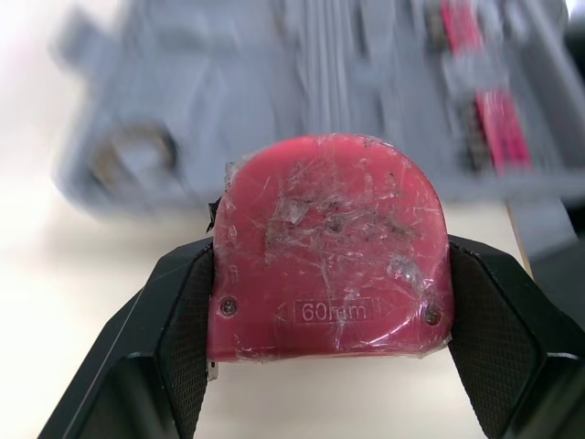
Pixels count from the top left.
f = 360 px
**Camera-to-spot at pixel <520, 22> range?
a. 358 mm
b. 205 mm
c. 117 mm**
b

**How far from the camera would you say the tape measure seen at <333, 264> is?
a. 82 mm
b. 57 mm**
a

**So how far is the tape measure seen at <333, 264> from the spot at pixel <70, 193>?
a. 143 mm
b. 263 mm**
a

**depth check: the spot at pixel <164, 288> beyond the spot at pixel <421, 144>?
a. Yes
b. No**
b

**For this image, determine the depth of the spot at pixel <228, 82>.
a. 146 mm
b. 210 mm**
b

**Can you estimate how far the spot at pixel <228, 82> is from the spot at pixel <164, 288>?
a. 119 mm
b. 167 mm**
b

**I'd like the distance from the camera to the spot at pixel <381, 118>.
a. 762 mm
b. 376 mm
c. 1547 mm
d. 185 mm**
d

